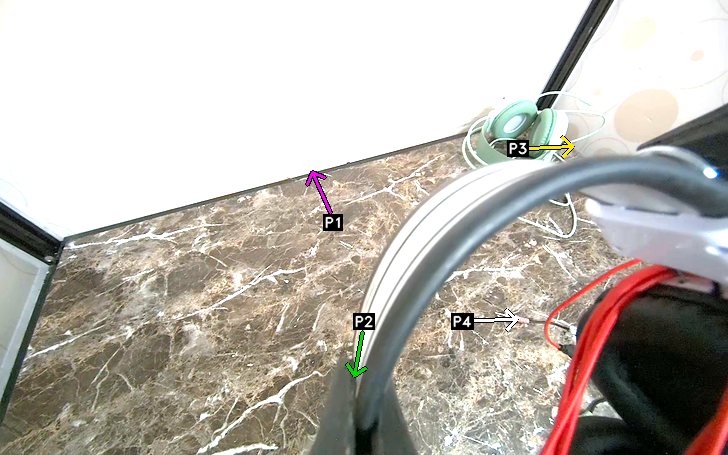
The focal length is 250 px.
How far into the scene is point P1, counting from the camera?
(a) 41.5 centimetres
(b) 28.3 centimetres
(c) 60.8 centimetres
c
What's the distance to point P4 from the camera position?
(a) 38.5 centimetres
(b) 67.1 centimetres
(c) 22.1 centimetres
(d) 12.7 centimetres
a
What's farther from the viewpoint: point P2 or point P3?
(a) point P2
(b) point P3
b
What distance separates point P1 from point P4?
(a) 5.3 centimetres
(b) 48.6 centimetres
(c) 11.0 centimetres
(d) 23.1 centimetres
b
